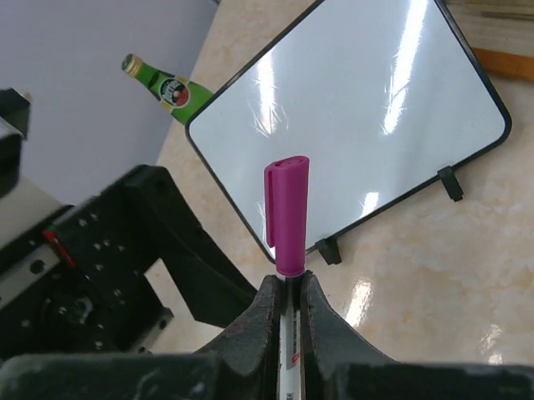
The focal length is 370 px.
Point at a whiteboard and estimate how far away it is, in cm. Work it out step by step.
Pixel: (361, 114)
Opposite edges: (218, 182), (463, 41)
Apparent span = sqrt((463 - 218)^2 + (182 - 41)^2) = 283 px
Actual span ≈ 29.6 cm
Depth = focal length * actual span / apparent span = 370 * 29.6 / 283 = 38.7 cm
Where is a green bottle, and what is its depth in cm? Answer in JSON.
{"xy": [165, 87], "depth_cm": 52.7}
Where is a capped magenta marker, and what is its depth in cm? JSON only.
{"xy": [287, 214], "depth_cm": 12.5}
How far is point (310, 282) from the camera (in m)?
0.13
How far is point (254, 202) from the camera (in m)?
0.45
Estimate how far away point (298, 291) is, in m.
0.13
